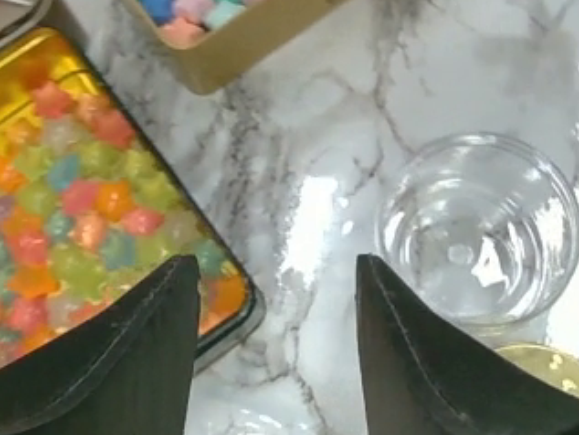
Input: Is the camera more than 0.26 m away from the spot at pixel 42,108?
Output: yes
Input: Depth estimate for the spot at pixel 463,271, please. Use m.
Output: 0.344 m
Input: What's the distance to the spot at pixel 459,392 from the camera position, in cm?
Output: 7.9 cm
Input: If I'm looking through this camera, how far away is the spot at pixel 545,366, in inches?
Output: 12.6 in
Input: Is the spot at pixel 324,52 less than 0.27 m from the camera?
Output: no
